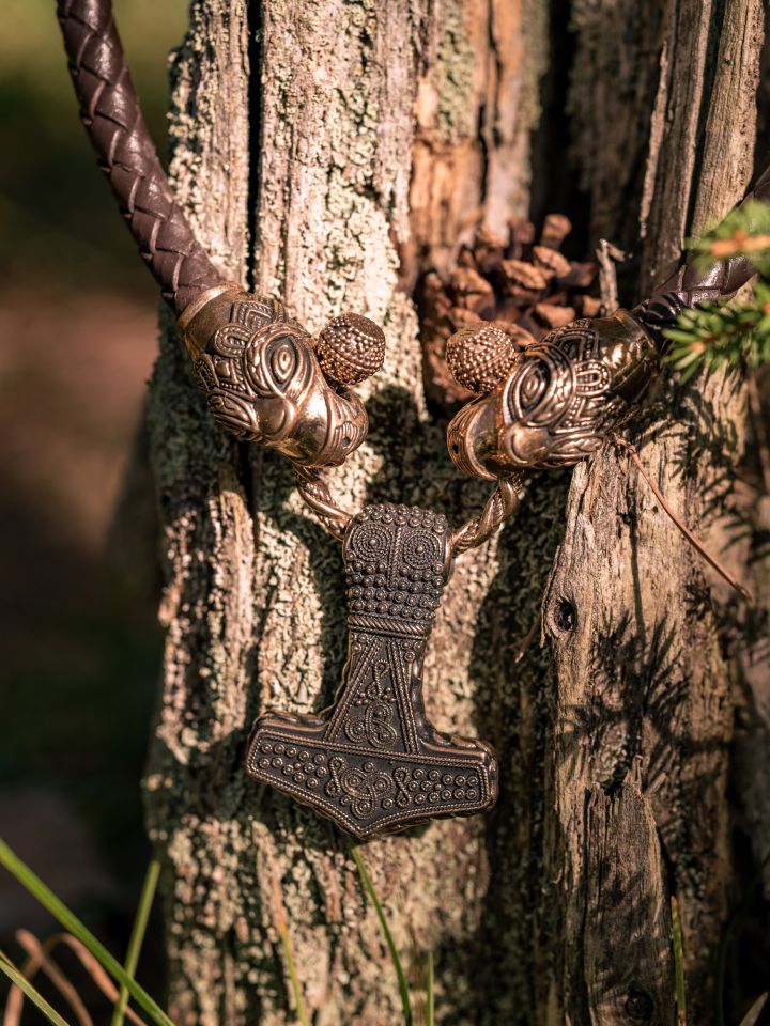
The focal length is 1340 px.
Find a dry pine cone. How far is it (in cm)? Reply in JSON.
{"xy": [503, 301], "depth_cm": 19.8}
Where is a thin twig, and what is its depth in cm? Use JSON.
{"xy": [678, 522], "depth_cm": 18.2}
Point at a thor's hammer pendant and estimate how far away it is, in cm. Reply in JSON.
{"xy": [381, 696], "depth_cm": 17.9}
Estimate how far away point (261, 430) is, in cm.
17.5
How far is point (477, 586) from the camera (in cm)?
19.4
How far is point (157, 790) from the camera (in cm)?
21.1
